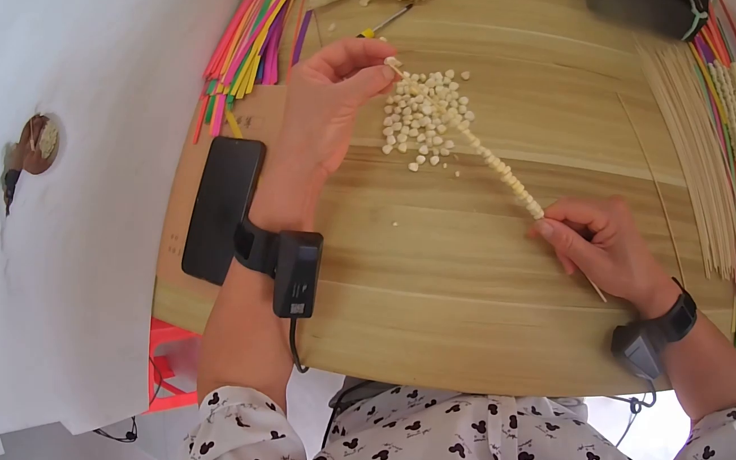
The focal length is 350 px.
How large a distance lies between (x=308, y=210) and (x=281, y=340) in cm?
12.0

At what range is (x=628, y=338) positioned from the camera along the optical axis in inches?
9.25

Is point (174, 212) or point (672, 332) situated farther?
point (174, 212)

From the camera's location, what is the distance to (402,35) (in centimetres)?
35.5

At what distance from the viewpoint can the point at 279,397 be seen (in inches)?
11.94

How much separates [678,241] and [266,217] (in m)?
0.41

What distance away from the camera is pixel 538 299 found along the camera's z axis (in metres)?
0.29

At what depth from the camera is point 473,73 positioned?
33.4 cm

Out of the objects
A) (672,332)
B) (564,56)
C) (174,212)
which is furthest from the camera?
(174,212)

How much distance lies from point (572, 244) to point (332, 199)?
0.23 m

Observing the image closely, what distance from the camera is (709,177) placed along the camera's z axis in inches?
9.98

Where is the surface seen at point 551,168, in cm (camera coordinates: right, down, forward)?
(18.4, -6.1, 31.0)

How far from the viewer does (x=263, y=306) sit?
280 millimetres

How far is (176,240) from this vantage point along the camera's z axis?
371 mm

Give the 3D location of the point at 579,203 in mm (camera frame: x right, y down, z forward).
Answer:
(171, -21, 244)

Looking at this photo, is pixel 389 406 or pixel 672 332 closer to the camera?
pixel 672 332

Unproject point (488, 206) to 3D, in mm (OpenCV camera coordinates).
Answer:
(115, -22, 318)

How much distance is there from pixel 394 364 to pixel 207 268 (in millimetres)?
233

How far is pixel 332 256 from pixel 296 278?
0.10m

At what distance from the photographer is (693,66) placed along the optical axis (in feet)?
0.88

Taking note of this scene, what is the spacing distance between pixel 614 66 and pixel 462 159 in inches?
9.37

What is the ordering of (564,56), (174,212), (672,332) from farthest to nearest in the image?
(174,212), (564,56), (672,332)
